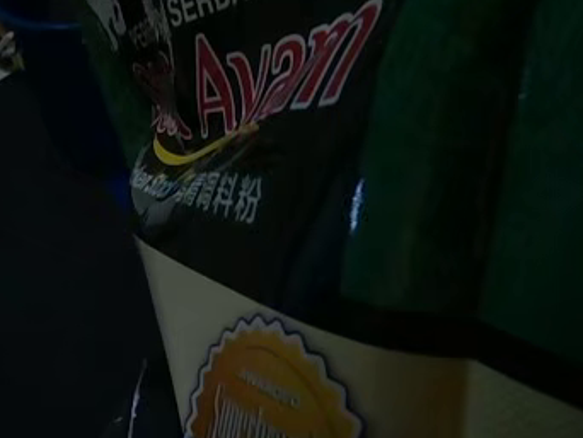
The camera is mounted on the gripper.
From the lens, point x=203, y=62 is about 70 mm away.
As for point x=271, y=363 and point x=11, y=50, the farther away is point x=11, y=50.
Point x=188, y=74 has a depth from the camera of 72 mm.
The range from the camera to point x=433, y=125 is 57 mm.
